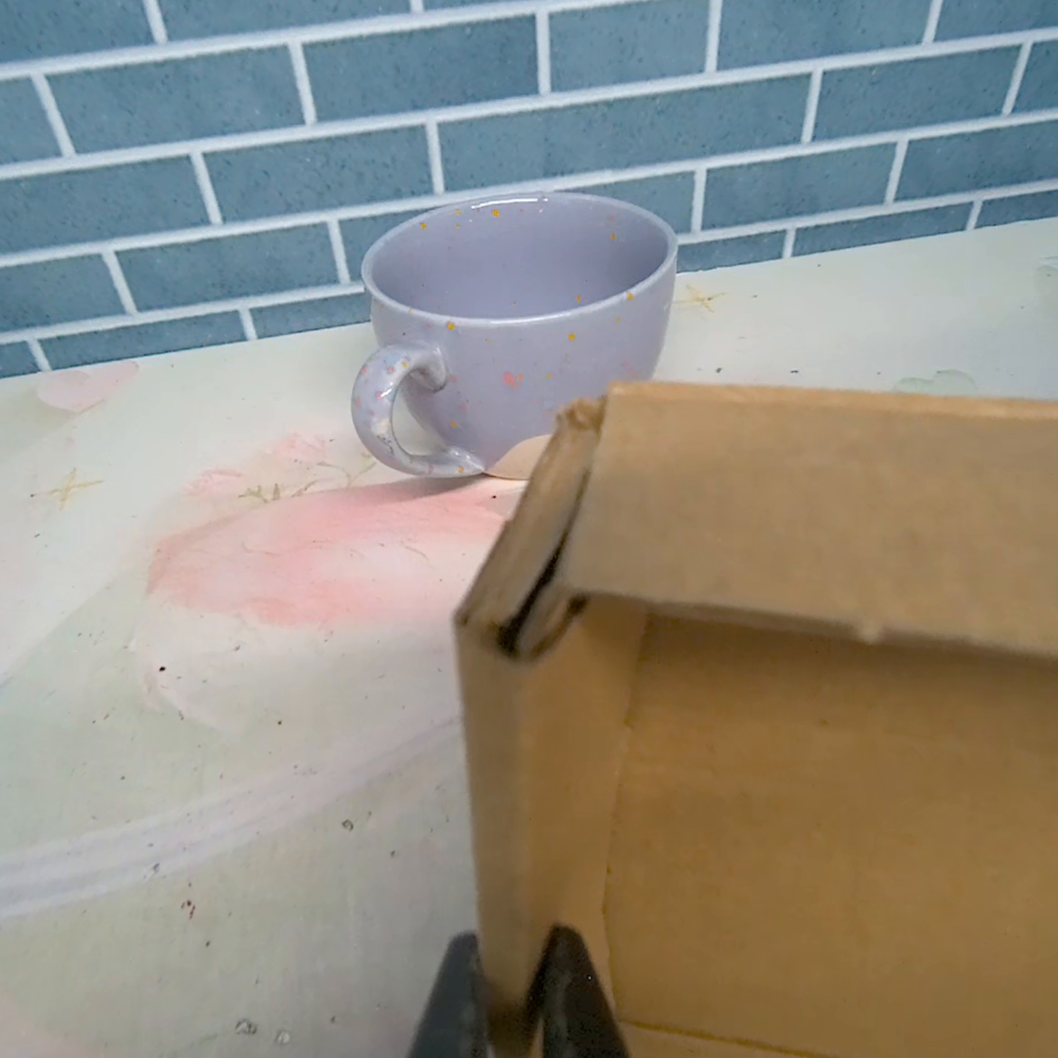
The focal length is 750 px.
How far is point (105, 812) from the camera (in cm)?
21.7
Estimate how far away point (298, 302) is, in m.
0.46
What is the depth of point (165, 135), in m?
0.40
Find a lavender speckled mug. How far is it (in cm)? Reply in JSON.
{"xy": [518, 291], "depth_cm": 34.6}
